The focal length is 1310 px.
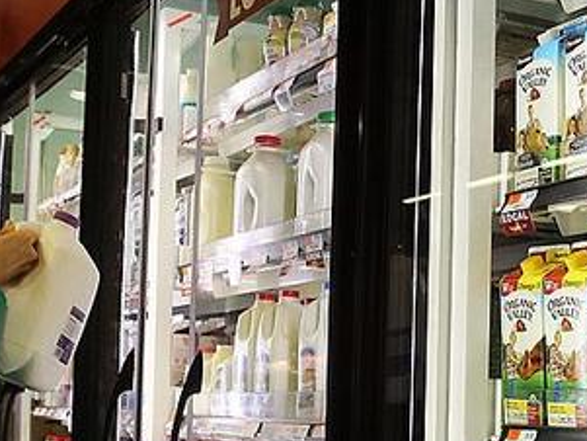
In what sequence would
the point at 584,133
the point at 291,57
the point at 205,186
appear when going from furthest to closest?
the point at 205,186
the point at 291,57
the point at 584,133

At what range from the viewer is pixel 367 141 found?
2.26m

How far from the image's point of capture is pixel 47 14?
4520 millimetres

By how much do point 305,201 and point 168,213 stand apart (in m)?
0.39

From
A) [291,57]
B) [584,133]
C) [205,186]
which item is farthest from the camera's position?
[205,186]

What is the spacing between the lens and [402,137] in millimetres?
2255

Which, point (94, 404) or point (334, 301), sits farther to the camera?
point (94, 404)

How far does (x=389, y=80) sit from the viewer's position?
228 centimetres

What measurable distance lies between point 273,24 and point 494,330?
111 cm

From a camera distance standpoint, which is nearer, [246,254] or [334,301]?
[334,301]

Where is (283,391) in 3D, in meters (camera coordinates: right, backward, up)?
(-0.02, -2.90, -0.38)

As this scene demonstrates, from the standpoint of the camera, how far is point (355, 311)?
223 cm

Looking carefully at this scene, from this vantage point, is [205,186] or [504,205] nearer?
[504,205]

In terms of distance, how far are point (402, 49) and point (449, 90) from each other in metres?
0.12

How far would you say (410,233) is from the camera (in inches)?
87.8

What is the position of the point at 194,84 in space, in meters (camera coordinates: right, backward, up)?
(-0.25, -3.41, 0.35)

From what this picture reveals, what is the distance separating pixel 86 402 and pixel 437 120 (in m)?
1.75

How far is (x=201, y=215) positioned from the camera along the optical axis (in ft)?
11.2

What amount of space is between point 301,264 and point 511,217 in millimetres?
674

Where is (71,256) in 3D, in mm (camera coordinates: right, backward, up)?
(-440, -2638, -73)

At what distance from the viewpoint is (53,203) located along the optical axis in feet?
14.6

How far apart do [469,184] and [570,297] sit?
0.85 ft

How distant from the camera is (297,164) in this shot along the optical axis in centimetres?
310
